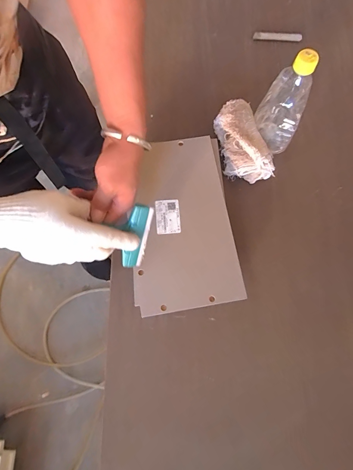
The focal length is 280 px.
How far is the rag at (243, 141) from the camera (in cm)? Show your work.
Edges: (232, 100), (252, 184)
True span: about 16.5 cm
Apparent span = sqrt((252 - 232)^2 + (184 - 100)^2) = 86 px
Distance from the camera = focal length * true span / apparent span = 280 * 16.5 / 86 = 53.7 cm
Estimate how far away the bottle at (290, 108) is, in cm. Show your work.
Edges: (316, 51), (268, 147)
True span: about 19.0 cm
Apparent span = sqrt((316 - 268)^2 + (147 - 51)^2) = 107 px
Distance from the camera = focal length * true span / apparent span = 280 * 19.0 / 107 = 49.7 cm
